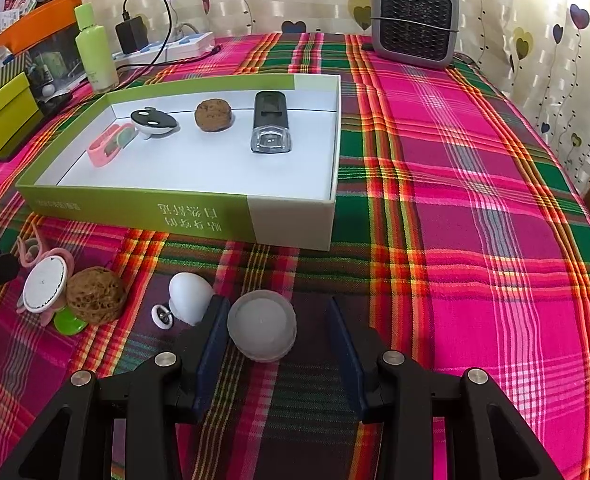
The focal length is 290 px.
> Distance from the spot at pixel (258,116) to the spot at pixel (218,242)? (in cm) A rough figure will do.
About 10 centimeters.
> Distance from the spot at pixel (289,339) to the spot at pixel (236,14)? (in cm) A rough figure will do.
About 58 centimeters.
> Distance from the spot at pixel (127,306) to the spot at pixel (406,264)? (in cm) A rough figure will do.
About 15 centimeters.
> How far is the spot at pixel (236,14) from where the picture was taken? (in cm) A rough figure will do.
Around 43 centimeters.
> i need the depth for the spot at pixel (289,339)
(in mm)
About 109 millimeters.
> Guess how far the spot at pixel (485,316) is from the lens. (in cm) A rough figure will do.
That's 12 centimeters.
